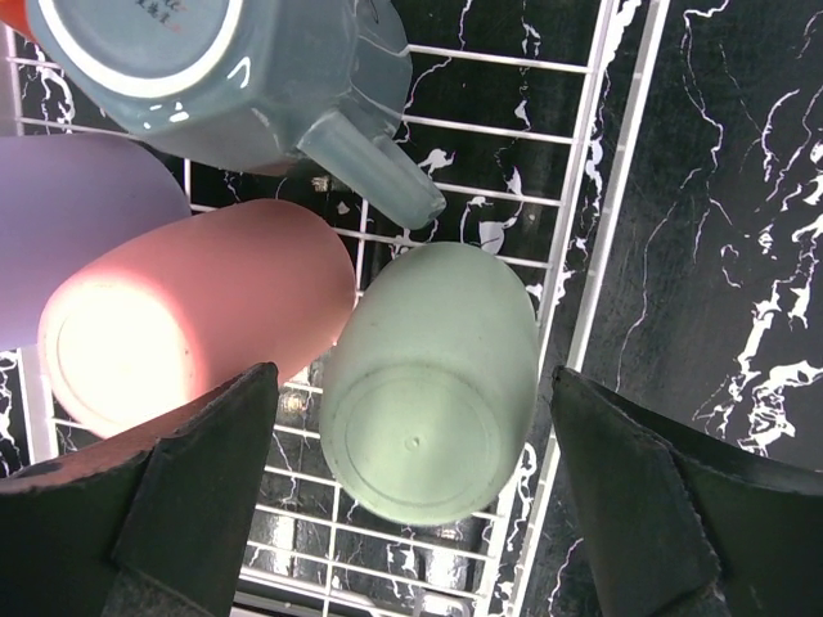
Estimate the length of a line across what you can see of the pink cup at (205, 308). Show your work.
Actual size ~ 11.8 cm
Endpoints: (44, 360), (350, 262)
Size in the image = sqrt((350 - 44)**2 + (360 - 262)**2) = 321 px
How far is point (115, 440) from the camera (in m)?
0.09
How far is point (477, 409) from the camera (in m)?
0.12
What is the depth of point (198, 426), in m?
0.10
